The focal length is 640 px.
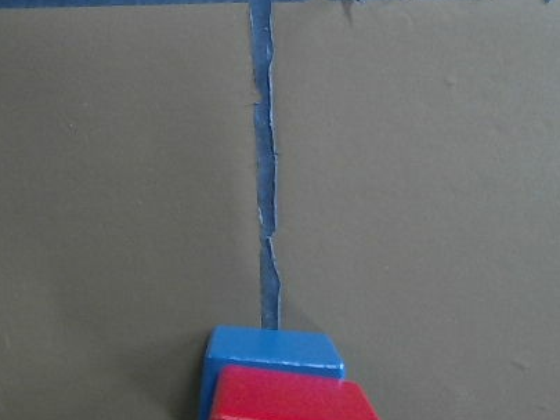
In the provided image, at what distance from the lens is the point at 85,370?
270 mm

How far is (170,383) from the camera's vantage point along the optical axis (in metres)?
0.272

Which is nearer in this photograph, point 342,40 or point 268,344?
point 268,344

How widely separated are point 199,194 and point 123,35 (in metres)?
0.074

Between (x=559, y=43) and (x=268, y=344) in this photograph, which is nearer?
(x=268, y=344)

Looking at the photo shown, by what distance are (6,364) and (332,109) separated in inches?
6.80

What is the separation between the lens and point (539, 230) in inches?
11.06

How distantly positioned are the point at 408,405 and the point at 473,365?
0.033m

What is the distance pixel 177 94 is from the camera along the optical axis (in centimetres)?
26.9

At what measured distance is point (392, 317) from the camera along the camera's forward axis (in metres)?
0.278

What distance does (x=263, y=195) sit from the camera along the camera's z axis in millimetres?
273

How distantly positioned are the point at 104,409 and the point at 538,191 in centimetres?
20.8

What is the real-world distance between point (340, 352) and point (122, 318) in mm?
93

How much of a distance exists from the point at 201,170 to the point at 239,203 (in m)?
0.021

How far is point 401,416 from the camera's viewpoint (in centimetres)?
27.9

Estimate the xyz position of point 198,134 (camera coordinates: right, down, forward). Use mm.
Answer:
(-34, -32, 270)

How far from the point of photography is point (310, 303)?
0.903 feet

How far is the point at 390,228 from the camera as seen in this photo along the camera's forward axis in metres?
0.277

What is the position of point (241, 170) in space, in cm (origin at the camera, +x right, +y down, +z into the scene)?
(-1.6, -1.7, 27.2)

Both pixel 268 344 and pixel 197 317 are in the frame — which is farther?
pixel 197 317

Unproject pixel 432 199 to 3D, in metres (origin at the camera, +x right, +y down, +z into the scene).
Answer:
(0.066, -0.005, 0.277)
